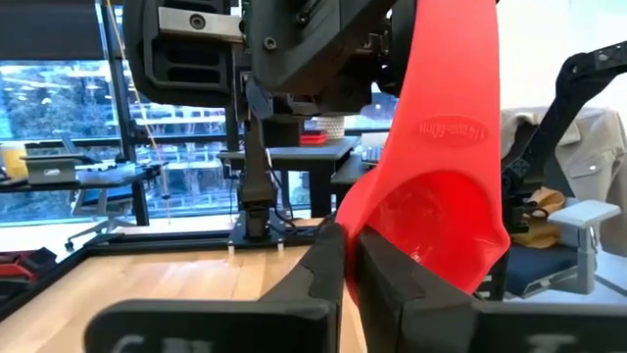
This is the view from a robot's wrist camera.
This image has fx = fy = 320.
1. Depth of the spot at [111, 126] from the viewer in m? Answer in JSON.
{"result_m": 3.00}
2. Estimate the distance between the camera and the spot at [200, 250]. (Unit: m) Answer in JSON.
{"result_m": 0.71}
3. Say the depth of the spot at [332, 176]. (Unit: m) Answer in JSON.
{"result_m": 1.17}
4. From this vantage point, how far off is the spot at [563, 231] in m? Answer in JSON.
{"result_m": 1.36}
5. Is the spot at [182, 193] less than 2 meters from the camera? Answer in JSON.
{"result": false}
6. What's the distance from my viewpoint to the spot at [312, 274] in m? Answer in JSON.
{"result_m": 0.07}
